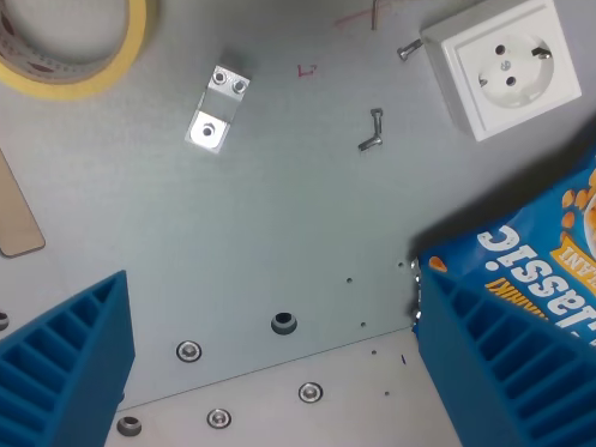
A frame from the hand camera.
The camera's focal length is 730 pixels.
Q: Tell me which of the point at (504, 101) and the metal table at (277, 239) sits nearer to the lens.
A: Checking the point at (504, 101) against the metal table at (277, 239), the one with less depth is the point at (504, 101).
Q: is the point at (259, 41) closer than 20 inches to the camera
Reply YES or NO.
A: YES
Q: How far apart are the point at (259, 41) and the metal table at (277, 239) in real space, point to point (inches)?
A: The actual distance between the point at (259, 41) and the metal table at (277, 239) is close to 5.1 inches.
